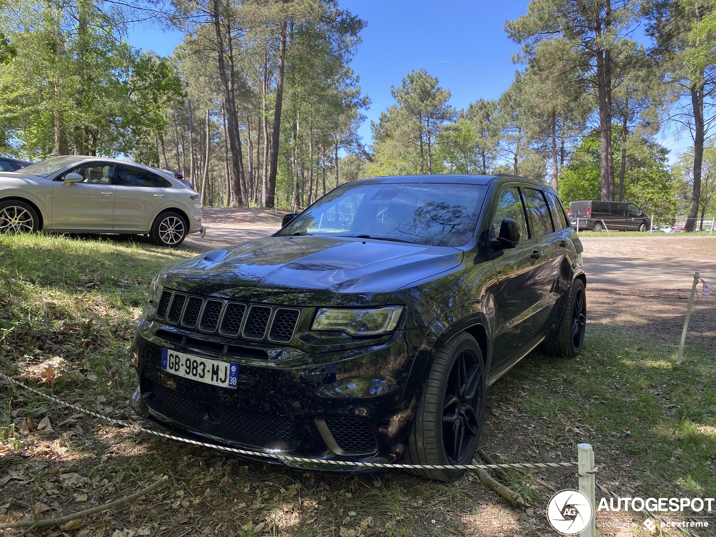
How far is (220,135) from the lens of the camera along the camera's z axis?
192ft

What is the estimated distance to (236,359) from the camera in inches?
86.1

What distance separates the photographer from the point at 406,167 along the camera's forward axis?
53.5 metres

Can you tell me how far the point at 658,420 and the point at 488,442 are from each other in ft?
4.72

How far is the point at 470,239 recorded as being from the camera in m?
3.10

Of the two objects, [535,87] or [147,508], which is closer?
[147,508]

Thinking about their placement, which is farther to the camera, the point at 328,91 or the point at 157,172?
the point at 328,91

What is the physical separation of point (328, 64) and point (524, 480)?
28306mm

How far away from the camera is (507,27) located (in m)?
26.5

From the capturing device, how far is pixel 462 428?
2.68 metres

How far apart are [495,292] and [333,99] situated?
29731 mm

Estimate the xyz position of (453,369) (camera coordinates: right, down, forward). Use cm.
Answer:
(53, 55, 259)

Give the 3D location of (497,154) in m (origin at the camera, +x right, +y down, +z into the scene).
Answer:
(15.77, -12.88, 53.56)

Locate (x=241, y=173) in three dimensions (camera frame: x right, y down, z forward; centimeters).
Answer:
(-676, -553, 2739)

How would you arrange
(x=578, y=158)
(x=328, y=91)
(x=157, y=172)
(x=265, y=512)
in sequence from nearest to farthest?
(x=265, y=512) < (x=157, y=172) < (x=328, y=91) < (x=578, y=158)

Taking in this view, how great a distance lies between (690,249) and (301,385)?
1944 centimetres

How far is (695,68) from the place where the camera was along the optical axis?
2080 centimetres

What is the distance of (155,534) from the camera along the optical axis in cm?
219

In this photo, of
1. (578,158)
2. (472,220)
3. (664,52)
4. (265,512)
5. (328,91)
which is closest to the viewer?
(265,512)

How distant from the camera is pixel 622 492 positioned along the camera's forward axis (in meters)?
2.67

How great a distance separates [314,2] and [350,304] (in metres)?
24.6

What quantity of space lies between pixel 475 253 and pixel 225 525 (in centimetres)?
206
